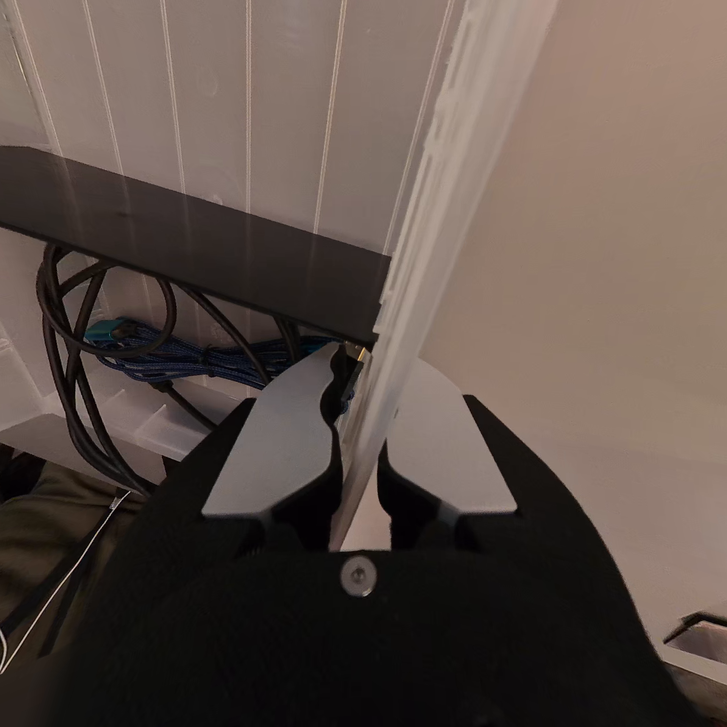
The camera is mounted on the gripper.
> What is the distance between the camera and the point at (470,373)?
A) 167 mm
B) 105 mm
A
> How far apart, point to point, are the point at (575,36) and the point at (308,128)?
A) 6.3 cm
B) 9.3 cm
B
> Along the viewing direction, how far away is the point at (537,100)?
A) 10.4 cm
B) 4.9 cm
A
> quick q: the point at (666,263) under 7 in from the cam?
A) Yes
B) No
A
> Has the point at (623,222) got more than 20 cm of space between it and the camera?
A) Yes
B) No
B
